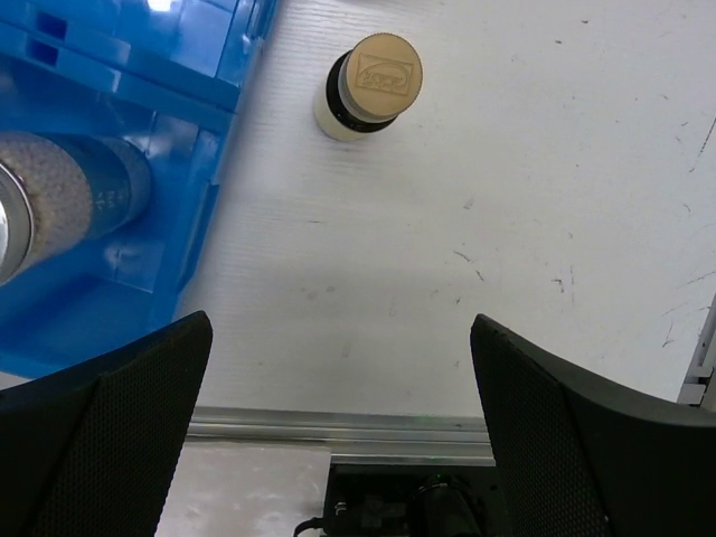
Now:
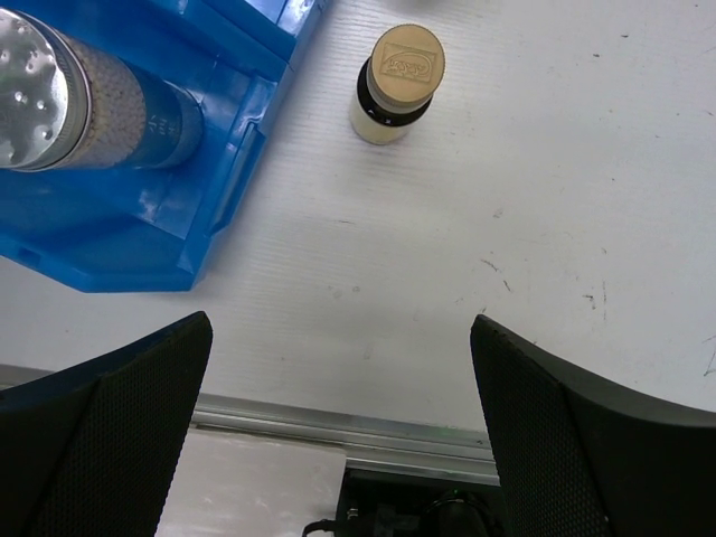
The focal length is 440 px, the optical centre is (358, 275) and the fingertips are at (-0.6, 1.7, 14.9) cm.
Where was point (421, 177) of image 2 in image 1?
[390, 172]
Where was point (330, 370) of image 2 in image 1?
[309, 371]
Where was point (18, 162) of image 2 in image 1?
out of view
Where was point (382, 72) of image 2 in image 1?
[358, 85]
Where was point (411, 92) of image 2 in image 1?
[387, 105]
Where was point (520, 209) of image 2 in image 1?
[490, 199]
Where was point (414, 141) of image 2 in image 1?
[382, 135]
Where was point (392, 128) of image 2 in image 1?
[362, 133]
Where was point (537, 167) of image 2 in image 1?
[504, 156]
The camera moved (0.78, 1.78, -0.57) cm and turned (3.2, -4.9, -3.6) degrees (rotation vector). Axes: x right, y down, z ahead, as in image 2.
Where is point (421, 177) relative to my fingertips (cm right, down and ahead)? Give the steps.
Match in image 1: (390, 172)
Lens distortion: small
With the camera's turn undone = (390, 172) rotated by (-3.2, 4.9, 3.6) degrees = (433, 200)
Shift in y = 200 - 177 = 23 px
Pixels from centre = 200 - 275 = -75 px
Depth = (focal length * move down - pixels from centre * move ahead) / shift = (440 * 1.78 - (-75) * (-0.57)) / 23 = (783.2 - 42.75) / 23 = 740.45 / 23 = 32.2 cm
Right of the camera = (x - centre x) * depth / focal length = (421 - 358) * 32.2 / 440 = 4.6 cm
Down from the camera = (y - centre y) * depth / focal length = (177 - 275) * 32.2 / 440 = -7.2 cm
From the fingertips = (right, down, depth) - fingertips = (4.6, -7.2, 32.2) - (-0.6, 1.7, 14.9) = (5.2, -8.9, 17.3) cm
Between the fingers? no
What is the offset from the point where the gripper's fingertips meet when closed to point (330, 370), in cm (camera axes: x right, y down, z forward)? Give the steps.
Match in image 1: (309, 371)
Lens distortion: small
With the camera's turn undone = (309, 371) rotated by (-3.2, 4.9, 3.6) degrees = (340, 394)
Shift in y = 394 - 370 = 24 px
Pixels from centre = 394 - 275 = 119 px
Depth = (focal length * move down - pixels from centre * move ahead) / shift = (440 * 1.78 - 119 * (-0.57)) / 24 = (783.2 - (-67.83)) / 24 = 851.03 / 24 = 35.5 cm
Right of the camera = (x - centre x) * depth / focal length = (330 - 358) * 35.5 / 440 = -2.3 cm
Down from the camera = (y - centre y) * depth / focal length = (370 - 275) * 35.5 / 440 = 7.7 cm
From the fingertips = (right, down, depth) - fingertips = (-2.3, 7.7, 35.5) - (-0.6, 1.7, 14.9) = (-1.7, 6.0, 20.6) cm
Between the fingers? no
